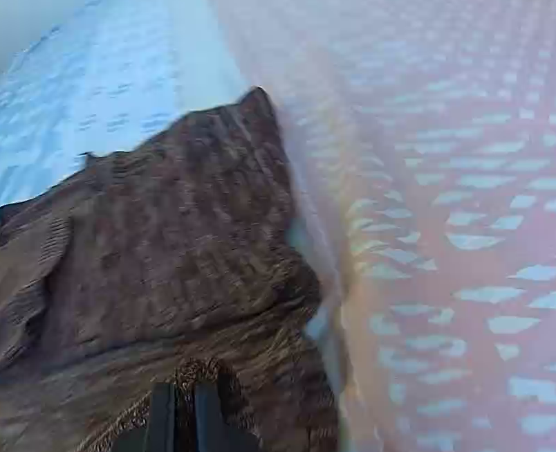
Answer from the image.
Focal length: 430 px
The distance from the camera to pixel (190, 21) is 55 cm.
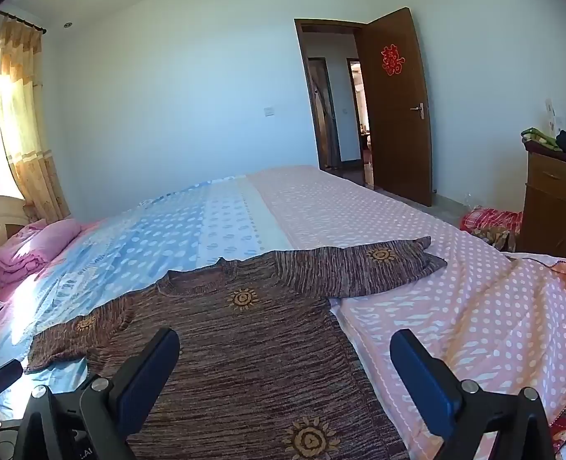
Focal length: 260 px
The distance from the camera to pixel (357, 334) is 30 cm.
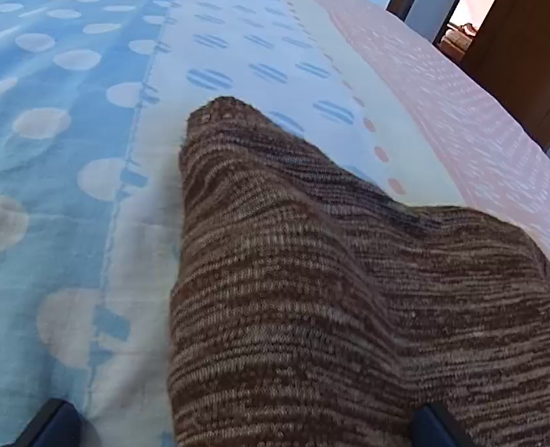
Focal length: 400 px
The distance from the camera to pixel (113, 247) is 13 cm.
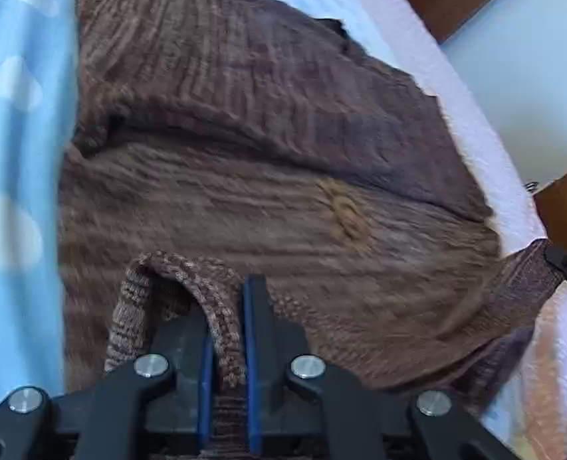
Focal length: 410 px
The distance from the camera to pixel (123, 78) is 18 cm.
